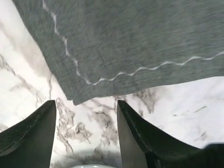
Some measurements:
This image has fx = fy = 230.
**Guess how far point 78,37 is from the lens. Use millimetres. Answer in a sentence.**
Point 78,37 has a depth from the camera of 198 mm.

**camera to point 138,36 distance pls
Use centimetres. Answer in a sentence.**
Point 138,36 has a depth from the camera of 19.5 cm.

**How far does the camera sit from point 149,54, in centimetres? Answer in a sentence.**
From the viewpoint of this photo, point 149,54 is 20.4 cm away.

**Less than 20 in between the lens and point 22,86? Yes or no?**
yes

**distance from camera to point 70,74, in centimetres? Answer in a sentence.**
The camera sees point 70,74 at a depth of 21.9 cm.

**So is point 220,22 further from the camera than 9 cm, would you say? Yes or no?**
yes

